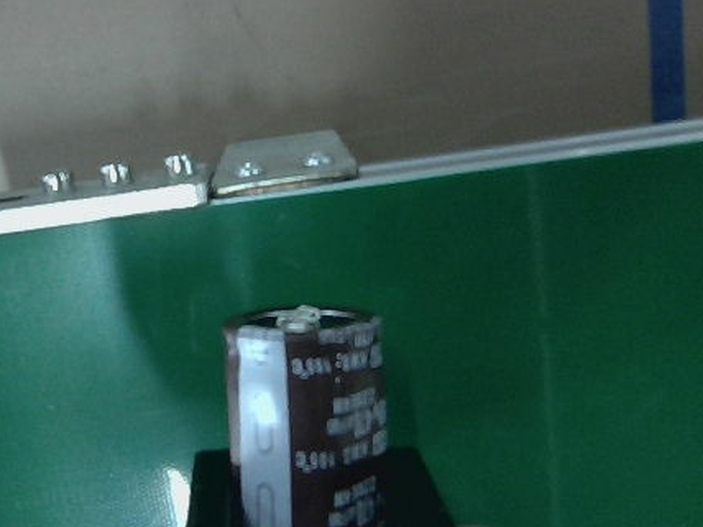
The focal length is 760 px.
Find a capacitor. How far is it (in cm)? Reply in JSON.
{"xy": [304, 365], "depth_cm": 13.1}
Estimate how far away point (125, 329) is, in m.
0.177
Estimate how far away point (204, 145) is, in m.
0.236
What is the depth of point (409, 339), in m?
0.176
